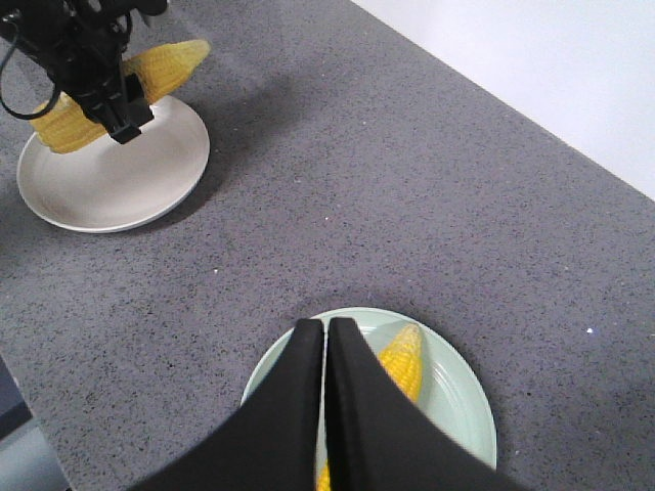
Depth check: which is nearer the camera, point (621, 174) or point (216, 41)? Point (621, 174).
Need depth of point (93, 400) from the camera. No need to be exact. 42 cm.
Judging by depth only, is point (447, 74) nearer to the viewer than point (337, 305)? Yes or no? No.
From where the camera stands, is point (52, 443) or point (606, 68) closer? Point (52, 443).
